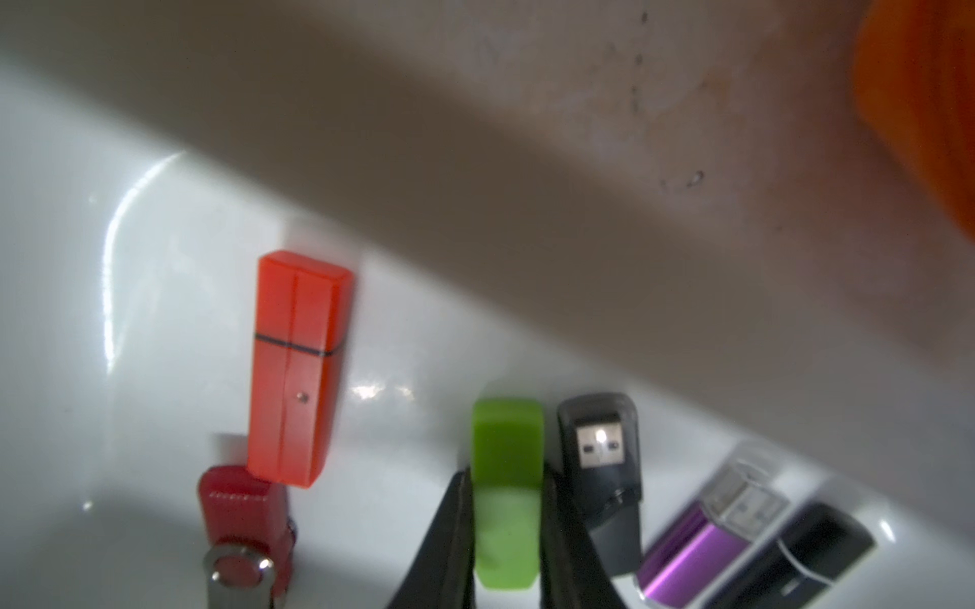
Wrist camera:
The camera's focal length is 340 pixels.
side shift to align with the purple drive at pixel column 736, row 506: right 6.8 cm
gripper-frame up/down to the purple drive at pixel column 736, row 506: down 0.5 cm
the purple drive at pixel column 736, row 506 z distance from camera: 9.7 cm
